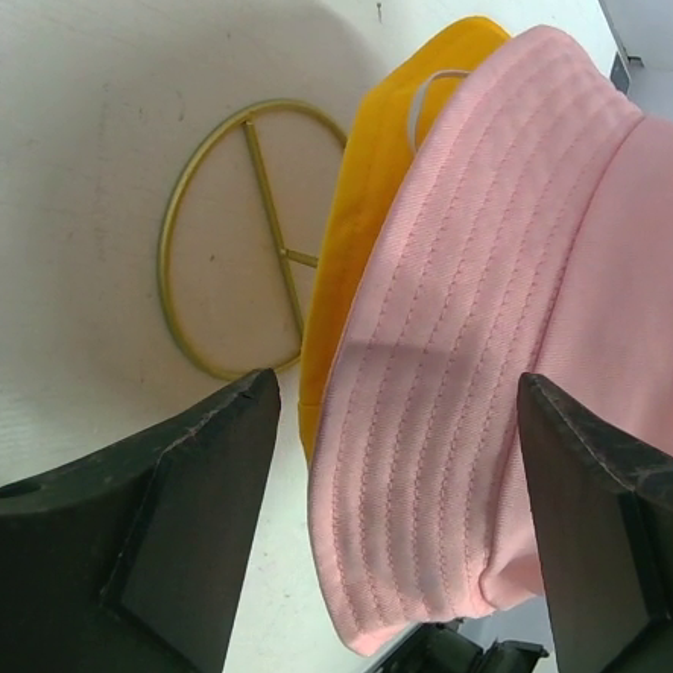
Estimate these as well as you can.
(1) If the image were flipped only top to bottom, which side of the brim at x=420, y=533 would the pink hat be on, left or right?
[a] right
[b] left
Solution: a
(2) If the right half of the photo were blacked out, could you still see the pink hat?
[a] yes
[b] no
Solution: b
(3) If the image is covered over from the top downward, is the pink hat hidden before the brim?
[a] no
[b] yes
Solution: b
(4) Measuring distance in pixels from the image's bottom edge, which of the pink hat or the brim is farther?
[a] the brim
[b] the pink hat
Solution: b
